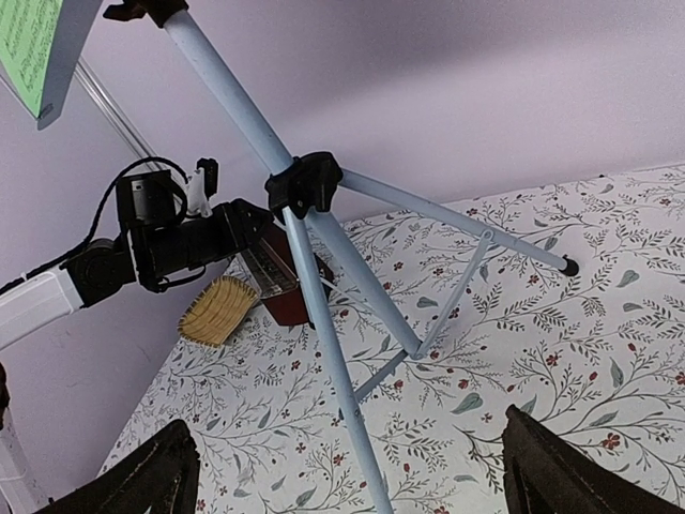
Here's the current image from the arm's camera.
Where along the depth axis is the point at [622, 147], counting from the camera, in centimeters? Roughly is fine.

41 centimeters

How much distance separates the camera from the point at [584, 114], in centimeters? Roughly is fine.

41 centimeters

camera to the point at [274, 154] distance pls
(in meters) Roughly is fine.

0.24 meters

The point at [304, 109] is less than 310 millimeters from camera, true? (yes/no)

no

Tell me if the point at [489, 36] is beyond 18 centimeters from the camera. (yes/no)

yes

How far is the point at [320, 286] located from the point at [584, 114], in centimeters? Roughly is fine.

45 centimeters

